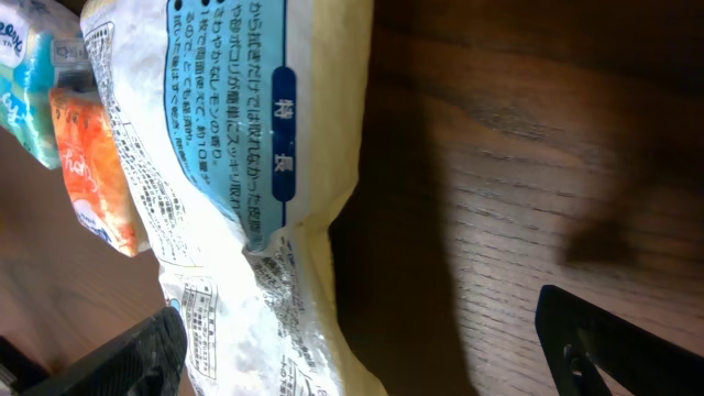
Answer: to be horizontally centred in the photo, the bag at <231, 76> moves right.
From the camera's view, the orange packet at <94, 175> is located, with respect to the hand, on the left.
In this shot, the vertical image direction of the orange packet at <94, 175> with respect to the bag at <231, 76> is down.
